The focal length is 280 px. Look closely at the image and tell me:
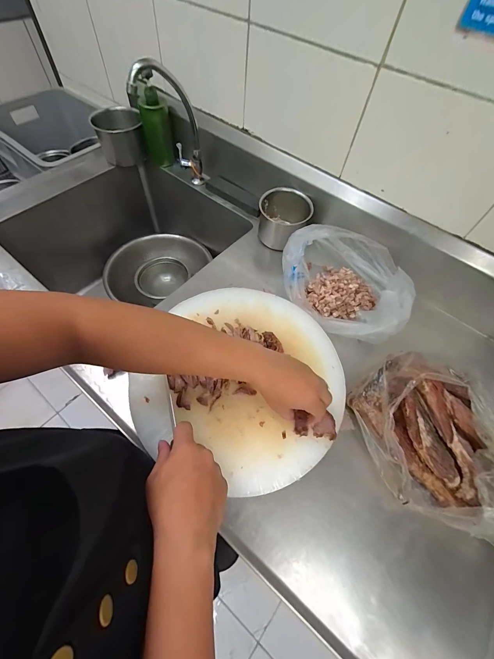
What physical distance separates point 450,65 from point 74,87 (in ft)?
4.943

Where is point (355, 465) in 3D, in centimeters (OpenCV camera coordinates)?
(19.2, 24.1, 48.7)

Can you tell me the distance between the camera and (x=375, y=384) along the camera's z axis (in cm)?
48.3

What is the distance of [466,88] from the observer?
44.7 cm

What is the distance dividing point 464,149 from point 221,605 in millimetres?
1524

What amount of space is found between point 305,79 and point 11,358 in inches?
35.21

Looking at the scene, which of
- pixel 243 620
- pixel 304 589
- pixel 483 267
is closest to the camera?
pixel 304 589

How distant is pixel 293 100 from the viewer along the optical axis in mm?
772

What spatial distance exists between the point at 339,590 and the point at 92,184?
45.49 inches

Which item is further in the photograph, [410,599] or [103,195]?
[103,195]

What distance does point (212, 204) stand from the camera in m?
1.107

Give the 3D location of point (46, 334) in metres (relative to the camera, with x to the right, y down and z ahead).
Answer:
(-0.180, 0.005, 0.248)

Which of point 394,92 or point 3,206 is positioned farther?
point 3,206

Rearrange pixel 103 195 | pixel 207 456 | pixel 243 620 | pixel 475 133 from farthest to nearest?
1. pixel 243 620
2. pixel 103 195
3. pixel 475 133
4. pixel 207 456

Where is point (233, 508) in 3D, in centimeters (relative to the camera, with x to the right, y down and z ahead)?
(-2.1, 28.8, 44.2)

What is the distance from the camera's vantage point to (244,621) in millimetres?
1000

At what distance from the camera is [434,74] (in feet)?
1.518

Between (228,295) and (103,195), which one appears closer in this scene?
(228,295)

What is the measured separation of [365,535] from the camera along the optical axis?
0.435 m

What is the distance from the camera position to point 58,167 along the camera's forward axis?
90.5 cm

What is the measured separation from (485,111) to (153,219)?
3.150ft

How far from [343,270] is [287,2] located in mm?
548

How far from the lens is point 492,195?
0.521 m
